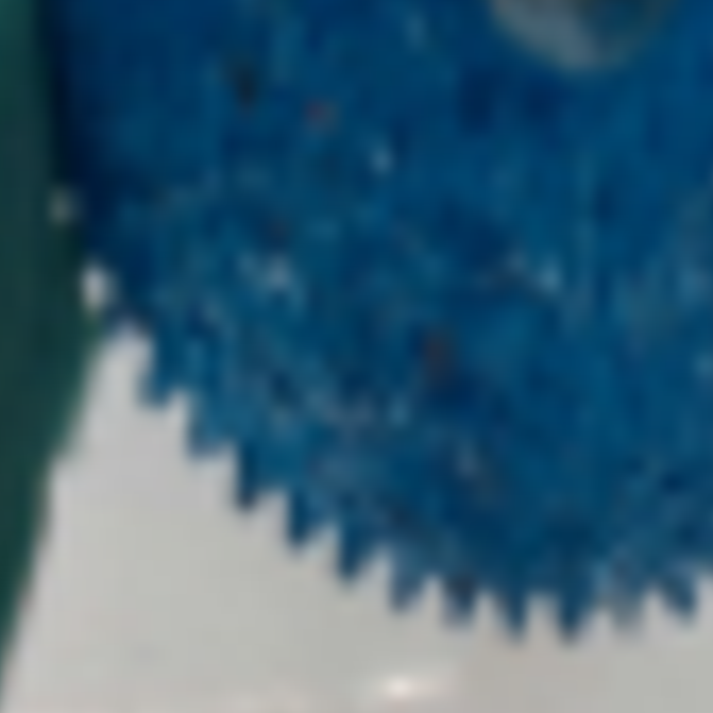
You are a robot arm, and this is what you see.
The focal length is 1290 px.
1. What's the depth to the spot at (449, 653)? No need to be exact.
around 0.31 m
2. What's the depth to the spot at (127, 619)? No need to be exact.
around 0.31 m
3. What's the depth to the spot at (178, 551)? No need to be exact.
around 0.30 m
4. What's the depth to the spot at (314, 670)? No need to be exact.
around 0.31 m
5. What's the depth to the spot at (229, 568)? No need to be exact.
around 0.30 m
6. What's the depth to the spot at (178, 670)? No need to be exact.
around 0.31 m
